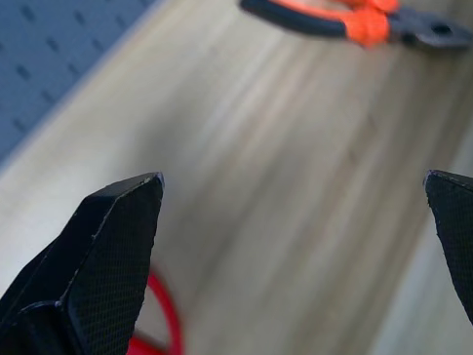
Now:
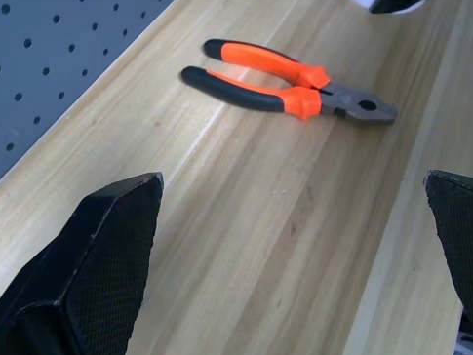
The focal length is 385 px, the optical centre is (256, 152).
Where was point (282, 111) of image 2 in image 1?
[344, 37]
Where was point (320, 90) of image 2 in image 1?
[387, 14]
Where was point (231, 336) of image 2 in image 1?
[283, 258]
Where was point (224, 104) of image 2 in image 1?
[284, 30]
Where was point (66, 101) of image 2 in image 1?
[123, 25]
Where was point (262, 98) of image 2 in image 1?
[324, 24]
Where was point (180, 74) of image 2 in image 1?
[238, 1]
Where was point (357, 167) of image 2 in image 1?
[425, 96]
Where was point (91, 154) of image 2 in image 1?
[148, 79]
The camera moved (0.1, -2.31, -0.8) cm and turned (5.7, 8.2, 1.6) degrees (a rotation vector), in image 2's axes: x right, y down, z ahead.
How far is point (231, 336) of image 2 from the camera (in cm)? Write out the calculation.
In image 1: (283, 258)
Lens distortion: small
Without the rotation = (283, 258) rotated by (-5.7, -8.2, -1.6) degrees = (231, 300)
Shift in y = 300 - 336 = -36 px
Pixels from centre = 300 - 152 = 148 px
Depth = (focal length · move down - pixels from centre · move ahead) / shift = (385 · (-2.31) - 148 · (-0.8)) / (-36) = (-889.35 - (-118.4)) / (-36) = -770.95 / (-36) = 21.4 cm
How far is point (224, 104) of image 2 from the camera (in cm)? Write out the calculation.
In image 1: (284, 30)
Lens distortion: small
Without the rotation = (284, 30) rotated by (-5.7, -8.2, -1.6) degrees = (226, 71)
Shift in y = 71 - 104 = -33 px
Pixels from centre = 71 - 152 = -81 px
Depth = (focal length · move down - pixels from centre · move ahead) / shift = (385 · (-2.31) - (-81) · (-0.8)) / (-33) = (-889.35 - 64.8) / (-33) = -954.15 / (-33) = 28.9 cm
